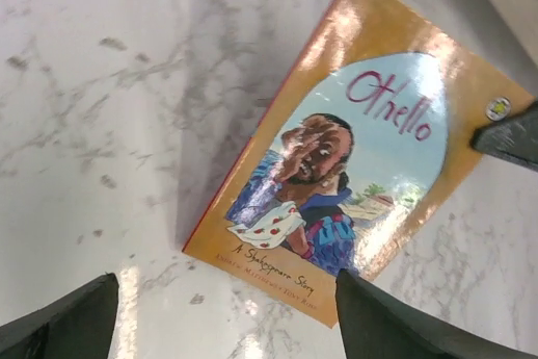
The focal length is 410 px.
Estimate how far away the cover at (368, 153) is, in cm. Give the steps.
Actual size ≈ 19.2 cm
Edge pixels: (279, 298), (442, 33)
Size in the image = √((442 - 279)² + (298 - 33)²) = 311 px
Depth = focal length × actual size / size in the image = 410 × 19.2 / 311 = 25.3 cm
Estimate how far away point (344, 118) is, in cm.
24.4
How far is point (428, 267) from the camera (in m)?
0.447
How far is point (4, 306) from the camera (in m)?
0.233
